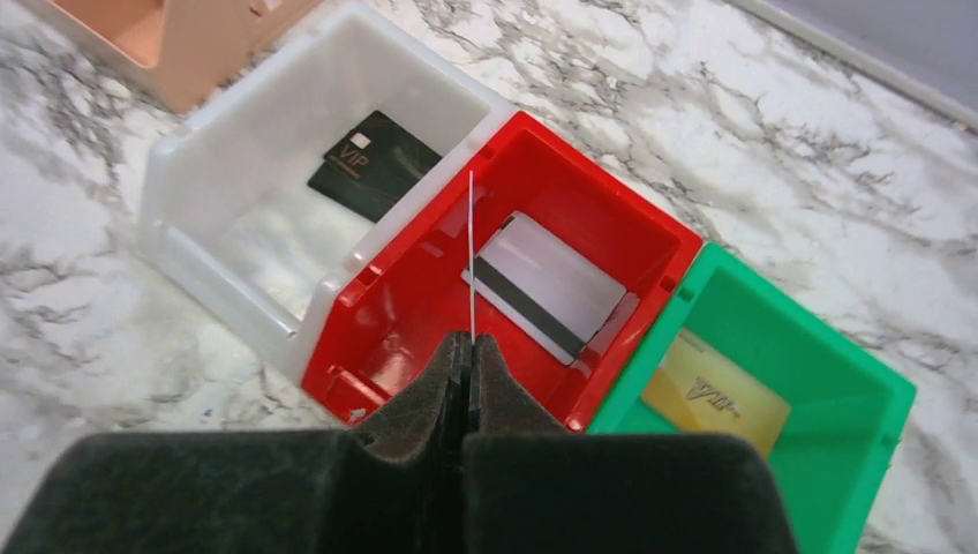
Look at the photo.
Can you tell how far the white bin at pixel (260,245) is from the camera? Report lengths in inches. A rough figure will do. 12
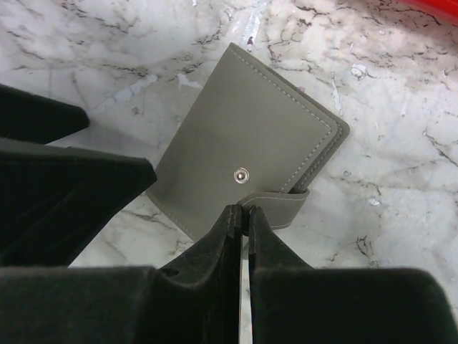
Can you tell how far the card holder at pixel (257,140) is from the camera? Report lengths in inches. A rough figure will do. 7
